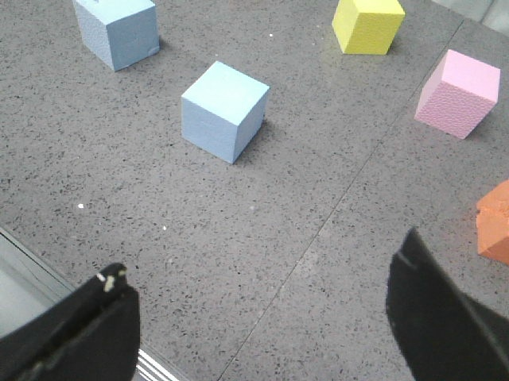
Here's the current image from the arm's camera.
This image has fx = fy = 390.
(1) If this photo were flipped top-to-bottom, would the smoother block seen at 224,111 be to the left or right of the rough block seen at 116,31?
Solution: Right
(2) To carry the smoother block seen at 224,111 over to the rough block seen at 116,31, should the arm head toward the right side of the frame?
Solution: No
